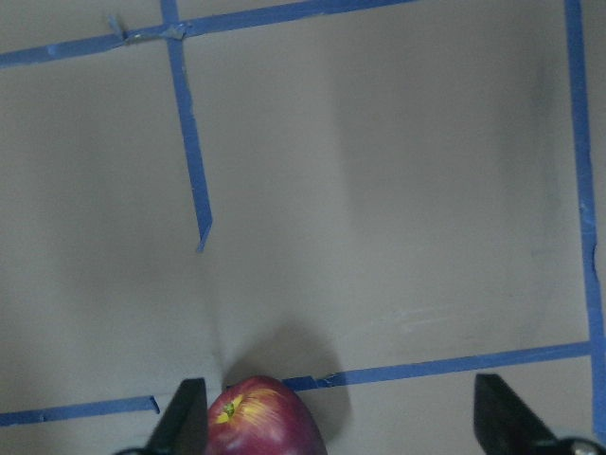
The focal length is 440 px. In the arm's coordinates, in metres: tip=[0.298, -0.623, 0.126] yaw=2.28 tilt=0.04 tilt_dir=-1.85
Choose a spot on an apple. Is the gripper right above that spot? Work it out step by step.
Apple: at (258, 417)
Going straight down, the gripper lands at: (330, 305)
Gap right in the image ≈ -0.045 m
Gap up in the image ≈ -0.058 m
Image right, in the arm's axes = (cos(yaw), sin(yaw)) = (cos(2.28), sin(2.28)) = (-0.651, 0.759)
Image up, in the arm's axes = (-sin(yaw), cos(yaw)) = (-0.759, -0.651)
Move = gap right × image right + gap up × image up = -0.045 × (-0.651, 0.759) + (-0.058) × (-0.759, -0.651) = (0.073, 0.004) m
New position = tip + move = (0.298, -0.623) + (0.073, 0.004) = (0.371, -0.619) m
Distance to move = √(0.073² + 0.004²) = 0.073 m
Lined up (within 0.02 m)? 0.073 ≥ 0.02, so no
